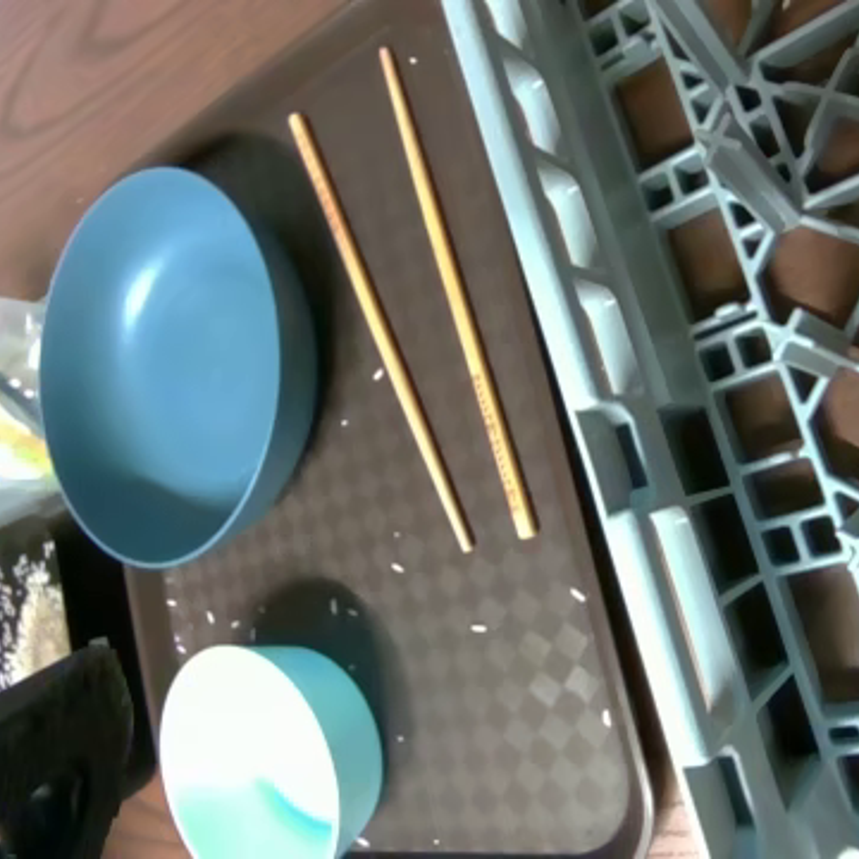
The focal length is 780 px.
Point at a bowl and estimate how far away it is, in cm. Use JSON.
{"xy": [177, 385], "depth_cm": 44.9}
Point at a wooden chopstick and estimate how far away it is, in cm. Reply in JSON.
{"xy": [373, 313], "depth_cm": 36.9}
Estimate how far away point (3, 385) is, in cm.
44.3
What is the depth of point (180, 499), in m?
0.436
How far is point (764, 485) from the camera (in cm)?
26.9
